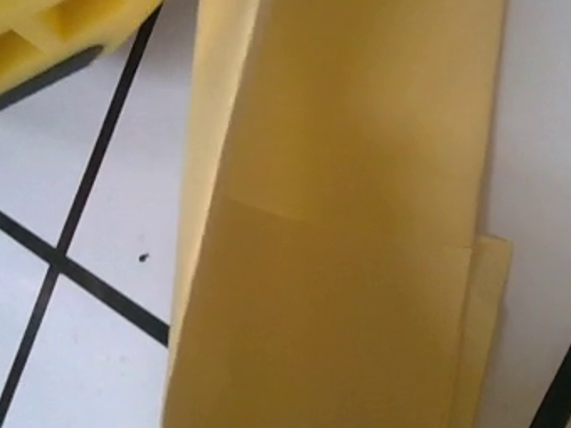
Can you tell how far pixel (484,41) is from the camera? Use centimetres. 9.9
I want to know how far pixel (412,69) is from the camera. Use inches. 3.9
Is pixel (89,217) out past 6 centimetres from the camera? yes
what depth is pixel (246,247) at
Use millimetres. 96
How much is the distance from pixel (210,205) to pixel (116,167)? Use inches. 2.1
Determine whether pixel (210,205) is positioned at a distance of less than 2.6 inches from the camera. no
